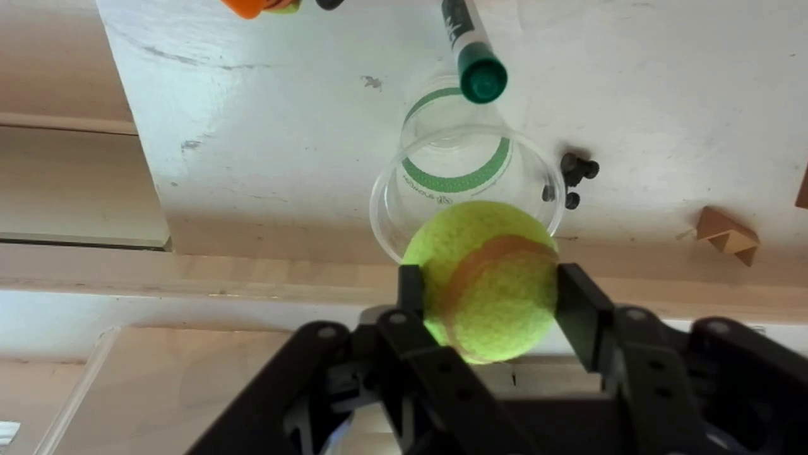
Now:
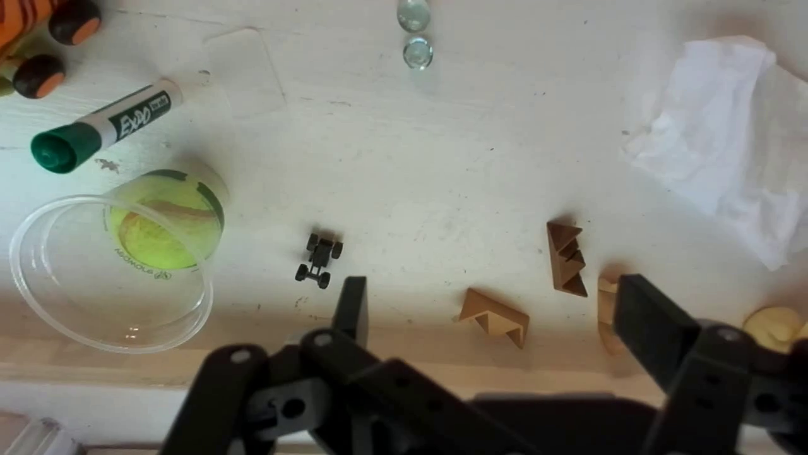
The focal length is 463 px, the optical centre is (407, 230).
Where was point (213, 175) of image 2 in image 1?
hidden
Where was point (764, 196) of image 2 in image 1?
out of view
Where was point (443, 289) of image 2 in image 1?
[679, 207]
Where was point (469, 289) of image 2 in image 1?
[706, 208]
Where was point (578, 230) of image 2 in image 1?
out of view
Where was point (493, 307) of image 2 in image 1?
[734, 226]
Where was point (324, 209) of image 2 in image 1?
[584, 125]
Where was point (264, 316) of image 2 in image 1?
hidden
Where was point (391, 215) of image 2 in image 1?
[654, 131]
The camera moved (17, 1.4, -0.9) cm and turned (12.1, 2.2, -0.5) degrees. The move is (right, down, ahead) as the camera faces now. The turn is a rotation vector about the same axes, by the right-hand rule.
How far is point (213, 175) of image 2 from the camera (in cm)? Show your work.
In image 1: hidden, so can't triangulate
Depth ≈ 32.1 cm
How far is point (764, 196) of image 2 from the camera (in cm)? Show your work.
In image 1: out of view, so can't triangulate
Depth ≈ 32.8 cm
